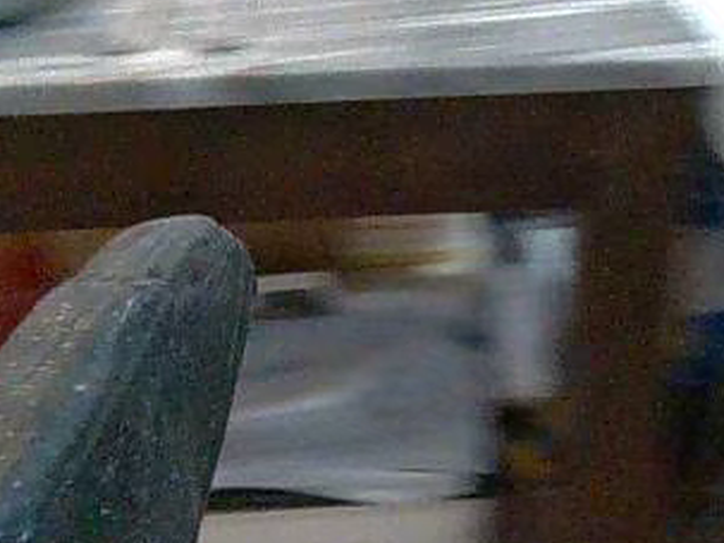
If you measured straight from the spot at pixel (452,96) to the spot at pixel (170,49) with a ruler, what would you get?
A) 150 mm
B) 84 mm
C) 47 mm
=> A
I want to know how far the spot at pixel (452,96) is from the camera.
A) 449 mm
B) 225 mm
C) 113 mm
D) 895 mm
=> A
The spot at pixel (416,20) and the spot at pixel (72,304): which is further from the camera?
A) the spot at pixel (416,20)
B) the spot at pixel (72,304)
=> A
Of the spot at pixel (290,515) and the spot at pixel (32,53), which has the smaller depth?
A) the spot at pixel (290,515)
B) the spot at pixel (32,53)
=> B
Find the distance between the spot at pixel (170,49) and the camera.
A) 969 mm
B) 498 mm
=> B
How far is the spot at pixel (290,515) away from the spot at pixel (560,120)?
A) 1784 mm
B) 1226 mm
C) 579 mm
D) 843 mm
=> C
